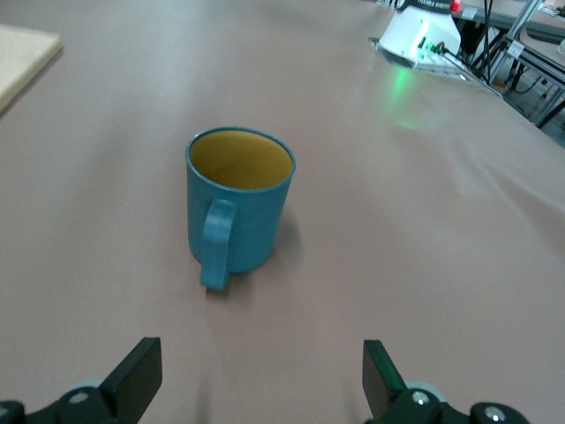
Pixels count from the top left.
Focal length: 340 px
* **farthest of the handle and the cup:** The cup
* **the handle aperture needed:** 0.6 in
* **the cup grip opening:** 2.8 in
